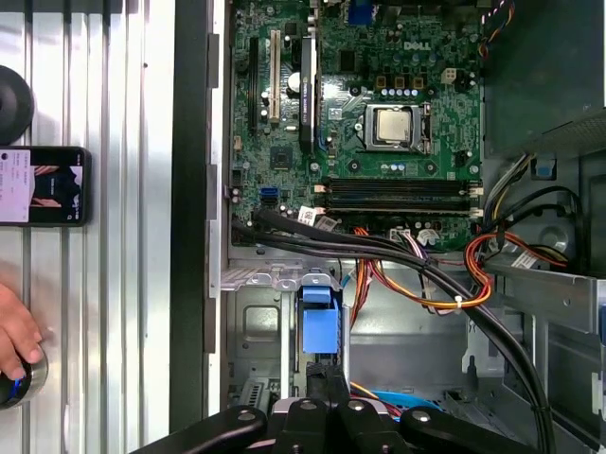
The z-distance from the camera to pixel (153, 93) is 38 centimeters.
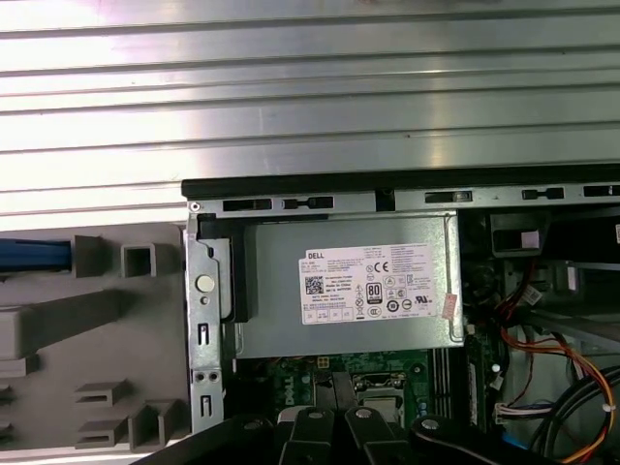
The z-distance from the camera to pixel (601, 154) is 39 centimeters.
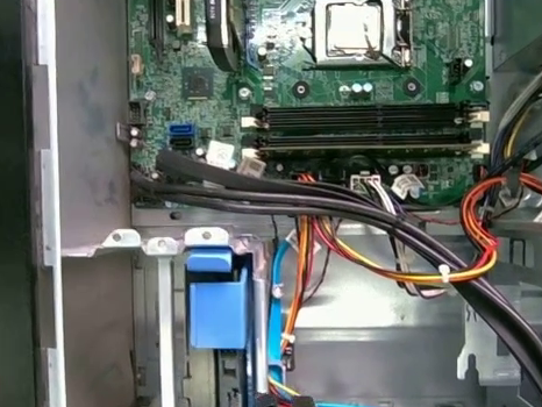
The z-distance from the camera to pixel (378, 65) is 32 centimeters.
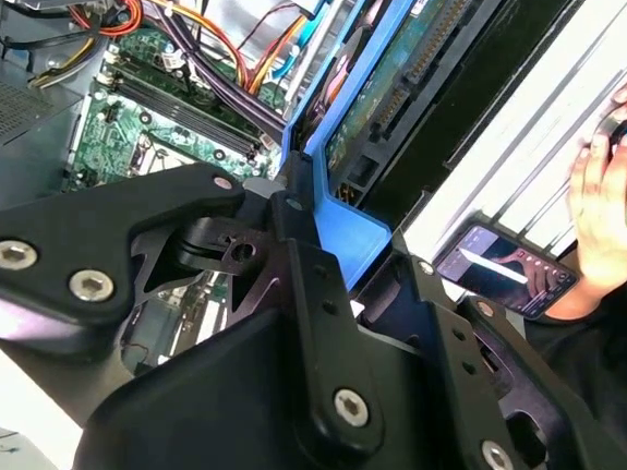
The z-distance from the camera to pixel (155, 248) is 9 centimeters.
